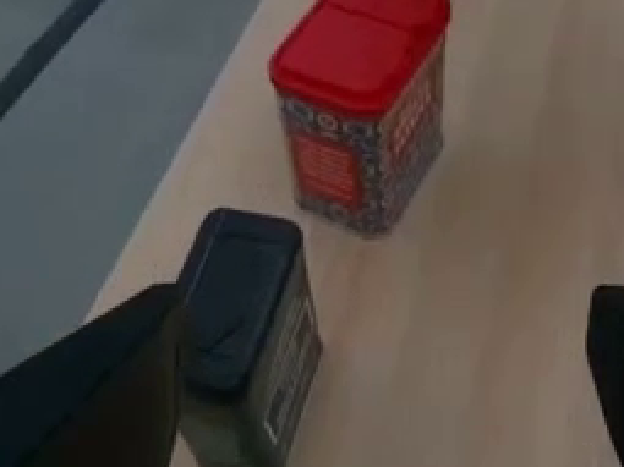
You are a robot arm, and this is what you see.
Which is the closer of the two, the spot at pixel (94, 365) or the spot at pixel (554, 453)?
the spot at pixel (94, 365)
Find the real distance, not the image one, between the spot at pixel (554, 453) and the spot at pixel (534, 37). A rough figure will do. Write numbers in words.
two hundred five millimetres
Which is further off, the spot at pixel (351, 272) or the spot at pixel (583, 28)?
the spot at pixel (583, 28)
how much deeper in the frame is the spot at pixel (265, 37) than the spot at pixel (57, 385)
A rough figure will do. Write numbers in words.
three hundred twenty-seven millimetres
